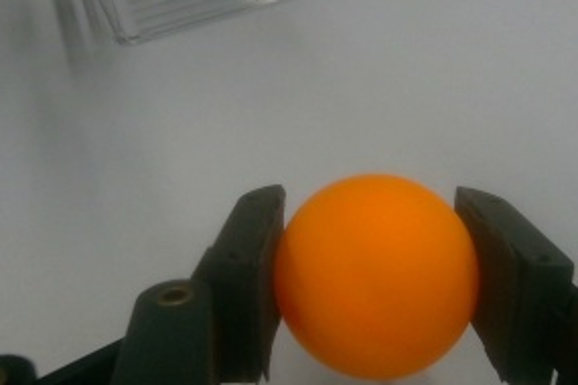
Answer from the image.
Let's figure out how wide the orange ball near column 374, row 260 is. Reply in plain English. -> Just about 35mm.
